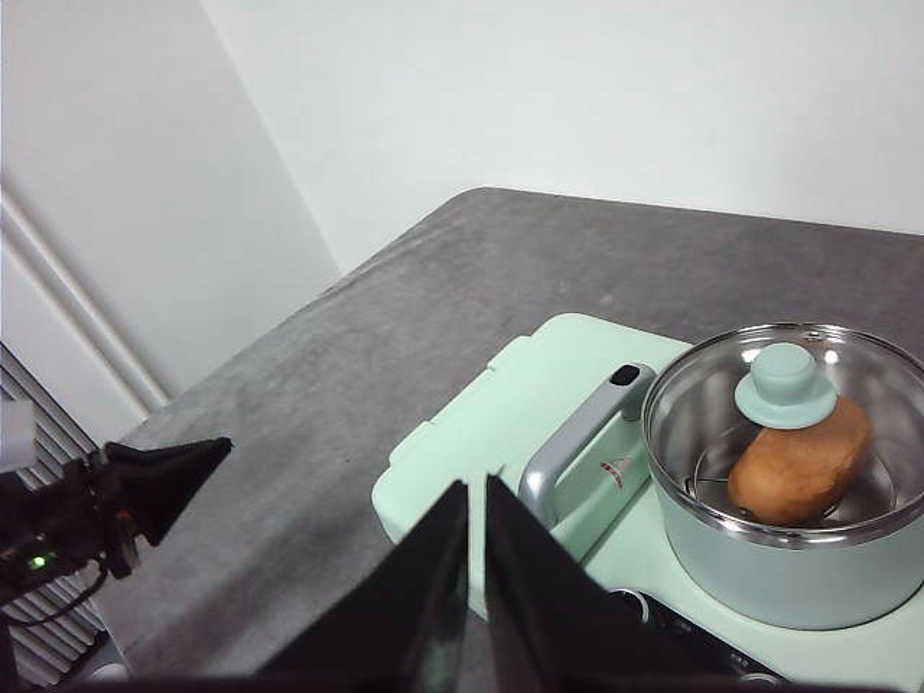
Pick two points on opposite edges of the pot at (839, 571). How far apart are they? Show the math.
Actual span ≈ 17.6 cm
Edges: (782, 324), (782, 625)
Span in pixels = 625 - 324 = 301 px
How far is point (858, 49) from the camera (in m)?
0.62
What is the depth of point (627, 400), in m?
0.45
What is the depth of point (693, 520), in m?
0.35
